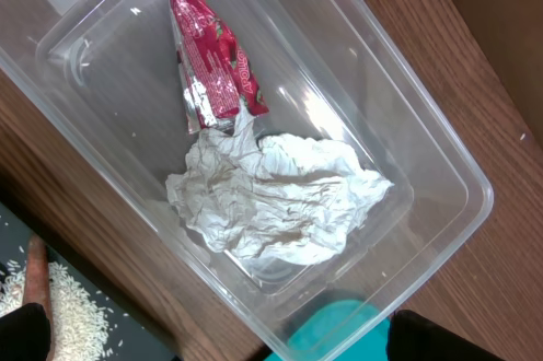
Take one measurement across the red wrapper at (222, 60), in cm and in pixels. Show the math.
Actual size ≈ 5.3 cm
Endpoints: (180, 68), (245, 57)
Apparent size = sqrt((245 - 180)^2 + (68 - 57)^2) = 66 px
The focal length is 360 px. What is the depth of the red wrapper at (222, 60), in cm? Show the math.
Distance from the camera = focal length * actual size / apparent size = 360 * 5.3 / 66 = 28.9 cm
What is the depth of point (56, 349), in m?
0.32
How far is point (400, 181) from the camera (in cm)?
33.5
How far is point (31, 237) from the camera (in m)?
0.30
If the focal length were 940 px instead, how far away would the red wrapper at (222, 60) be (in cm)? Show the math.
Distance from the camera = focal length * actual size / apparent size = 940 * 5.3 / 66 = 75.5 cm
